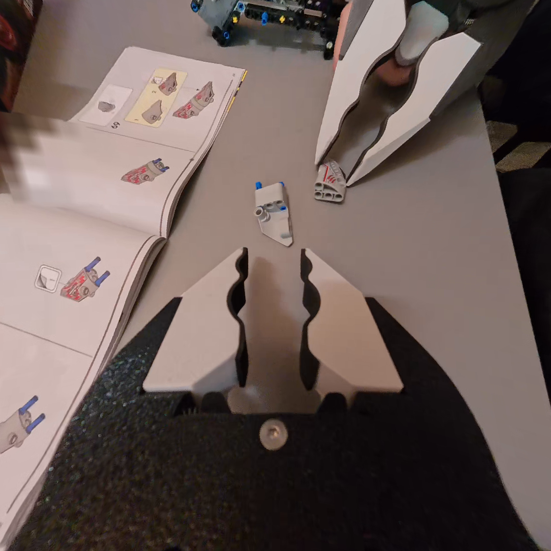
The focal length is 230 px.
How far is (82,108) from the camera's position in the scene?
0.216 metres

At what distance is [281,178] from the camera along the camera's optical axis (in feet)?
0.641

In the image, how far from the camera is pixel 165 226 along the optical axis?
17.3 centimetres

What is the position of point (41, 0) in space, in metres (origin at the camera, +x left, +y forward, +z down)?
(0.263, 0.260, -0.310)

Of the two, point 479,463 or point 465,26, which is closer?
point 479,463

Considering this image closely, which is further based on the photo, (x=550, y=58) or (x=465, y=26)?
(x=550, y=58)

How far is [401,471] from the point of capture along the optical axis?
0.045 metres

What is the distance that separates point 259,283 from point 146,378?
11.0 cm

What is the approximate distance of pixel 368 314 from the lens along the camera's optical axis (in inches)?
3.43

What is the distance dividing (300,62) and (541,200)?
25.8 centimetres

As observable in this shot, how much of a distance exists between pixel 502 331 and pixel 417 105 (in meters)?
0.164

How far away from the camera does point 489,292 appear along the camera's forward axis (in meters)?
0.168

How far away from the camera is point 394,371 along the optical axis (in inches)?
2.64

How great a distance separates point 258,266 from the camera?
0.173 meters

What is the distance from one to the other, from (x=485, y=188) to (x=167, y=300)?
270 millimetres

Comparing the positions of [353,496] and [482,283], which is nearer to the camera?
[353,496]

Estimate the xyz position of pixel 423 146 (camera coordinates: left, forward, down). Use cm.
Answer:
(-13.2, 20.6, -11.5)

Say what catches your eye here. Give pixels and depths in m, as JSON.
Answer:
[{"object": "partly built black model", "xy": [268, 17], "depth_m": 0.218}, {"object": "open instruction booklet", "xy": [119, 193], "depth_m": 0.174}]
